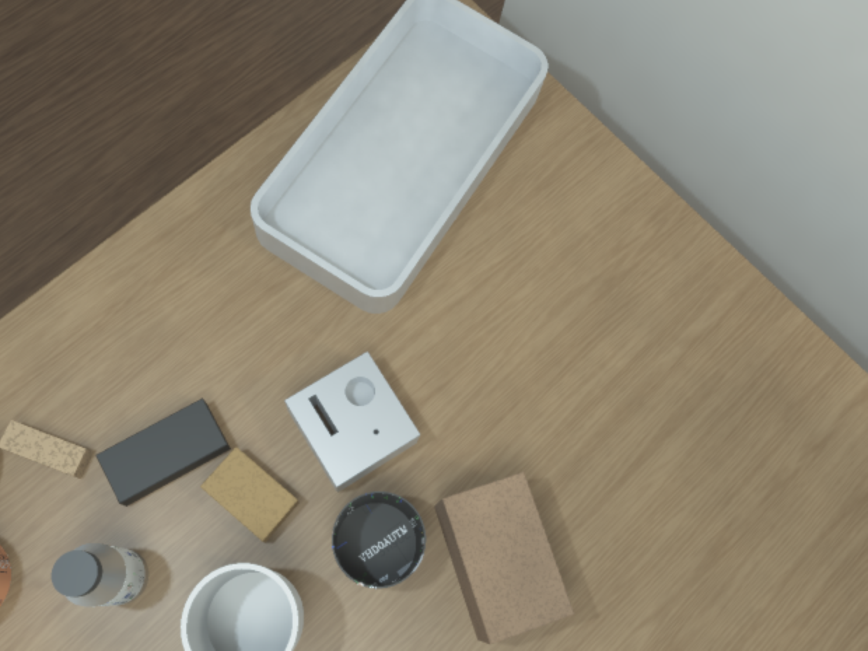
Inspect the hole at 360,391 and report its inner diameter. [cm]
2.5

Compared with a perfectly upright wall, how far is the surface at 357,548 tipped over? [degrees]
90

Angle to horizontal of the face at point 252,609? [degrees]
0

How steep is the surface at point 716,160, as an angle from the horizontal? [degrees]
90

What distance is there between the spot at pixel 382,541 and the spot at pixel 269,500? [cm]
10.1

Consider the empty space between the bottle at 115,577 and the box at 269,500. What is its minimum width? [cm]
7.1

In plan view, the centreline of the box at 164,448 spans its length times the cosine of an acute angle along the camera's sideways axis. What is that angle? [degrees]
31

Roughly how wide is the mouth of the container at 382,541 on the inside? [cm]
7.0

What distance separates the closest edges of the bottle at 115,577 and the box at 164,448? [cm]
3.4

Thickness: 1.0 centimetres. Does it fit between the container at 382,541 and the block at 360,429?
yep

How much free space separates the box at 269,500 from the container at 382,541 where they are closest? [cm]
3.7

